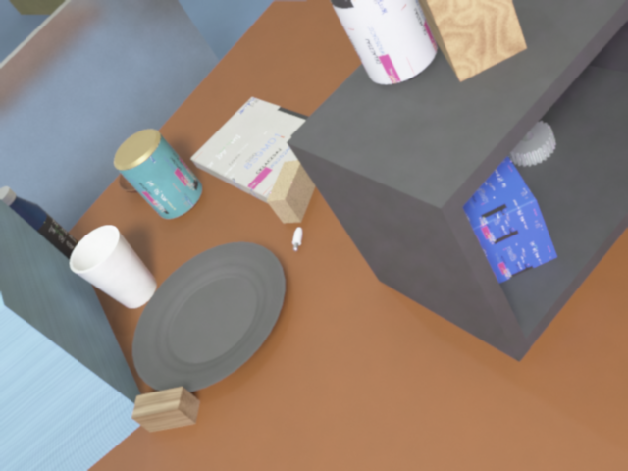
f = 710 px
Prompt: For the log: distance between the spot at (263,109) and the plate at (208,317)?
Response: 351mm.

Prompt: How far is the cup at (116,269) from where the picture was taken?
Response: 855mm.

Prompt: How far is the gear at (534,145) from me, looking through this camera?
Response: 724mm.

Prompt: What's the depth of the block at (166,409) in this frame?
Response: 726mm.

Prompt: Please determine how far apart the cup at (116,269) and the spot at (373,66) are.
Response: 434mm.

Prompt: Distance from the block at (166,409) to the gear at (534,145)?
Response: 460mm.

